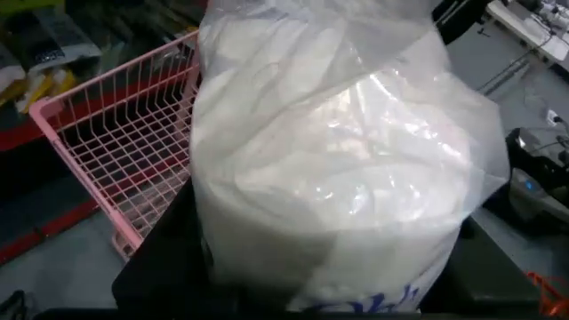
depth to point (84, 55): 68.6 cm.
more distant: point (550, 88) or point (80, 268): Point (550, 88).
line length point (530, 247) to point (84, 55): 196.4 cm.
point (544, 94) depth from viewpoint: 216.8 cm.
